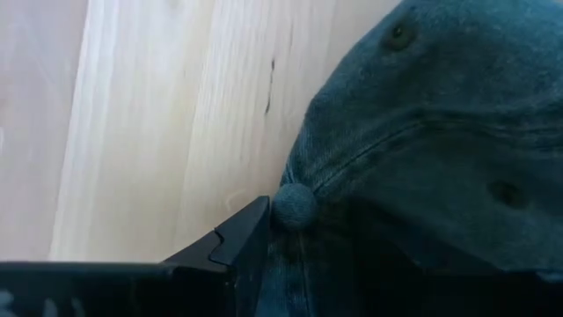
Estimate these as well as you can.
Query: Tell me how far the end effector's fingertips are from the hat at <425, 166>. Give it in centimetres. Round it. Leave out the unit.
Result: 4
